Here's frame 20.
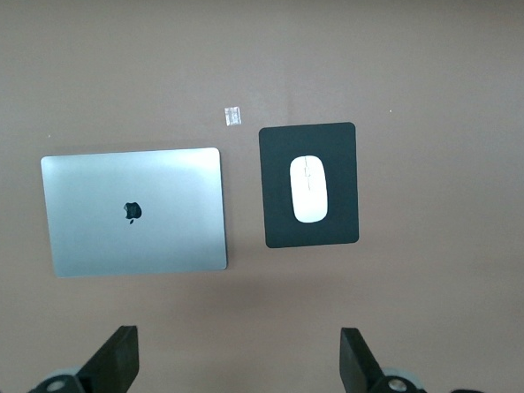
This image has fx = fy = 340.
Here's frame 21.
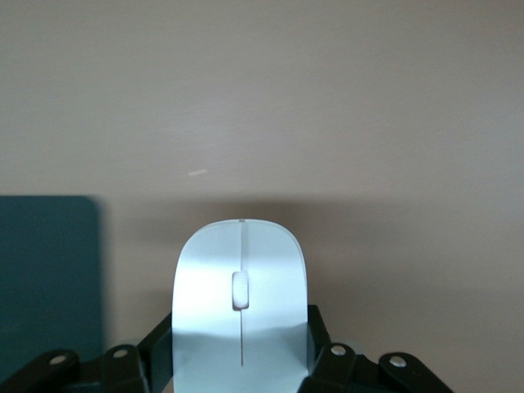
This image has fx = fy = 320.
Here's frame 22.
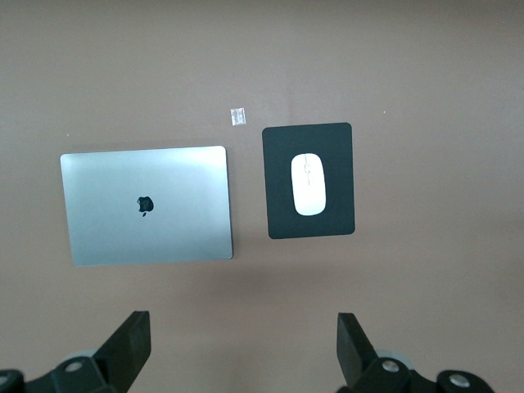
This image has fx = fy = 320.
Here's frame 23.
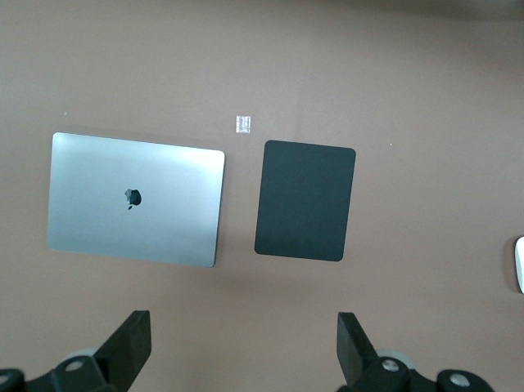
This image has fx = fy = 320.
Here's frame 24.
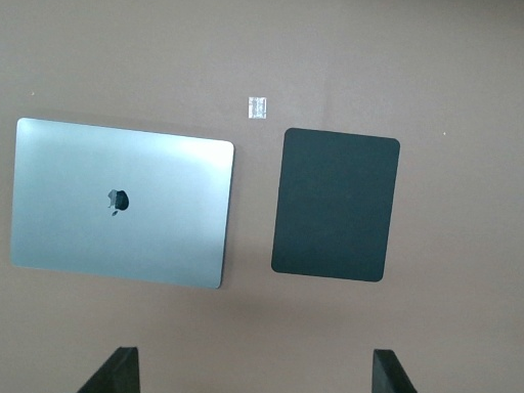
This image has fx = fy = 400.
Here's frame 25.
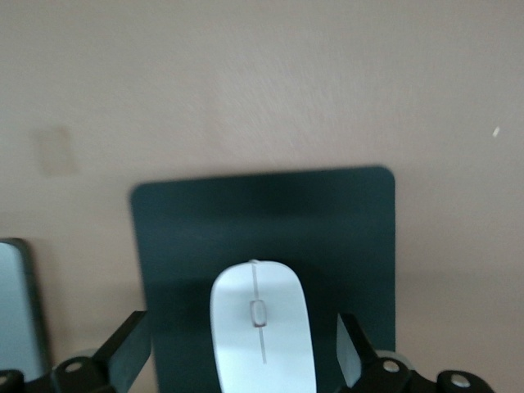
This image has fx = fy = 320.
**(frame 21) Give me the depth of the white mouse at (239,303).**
About 13.4 cm from the camera.

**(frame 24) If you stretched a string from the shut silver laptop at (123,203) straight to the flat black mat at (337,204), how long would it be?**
Close to 30.3 cm.

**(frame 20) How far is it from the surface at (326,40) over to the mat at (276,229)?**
roughly 32.5 cm

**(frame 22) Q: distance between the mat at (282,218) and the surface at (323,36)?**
About 33.4 cm apart.

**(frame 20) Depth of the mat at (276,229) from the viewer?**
Roughly 59.6 cm.

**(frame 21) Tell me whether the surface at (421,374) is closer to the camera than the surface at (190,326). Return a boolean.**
True

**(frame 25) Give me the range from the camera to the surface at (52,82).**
18.4 cm or so.

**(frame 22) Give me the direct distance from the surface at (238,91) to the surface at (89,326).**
53.8 cm or so.

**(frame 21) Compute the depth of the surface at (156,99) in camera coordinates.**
It's 20.2 cm away.

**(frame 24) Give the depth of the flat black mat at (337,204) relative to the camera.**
I'd say 56.1 cm.

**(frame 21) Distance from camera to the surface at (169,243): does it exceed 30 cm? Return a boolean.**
False

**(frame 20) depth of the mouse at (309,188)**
I'd say 57.4 cm.

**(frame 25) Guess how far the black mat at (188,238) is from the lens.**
It's 19.8 cm away.

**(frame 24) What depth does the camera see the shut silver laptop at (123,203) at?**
Maybe 57.1 cm.

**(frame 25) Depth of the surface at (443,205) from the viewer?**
About 19.3 cm.

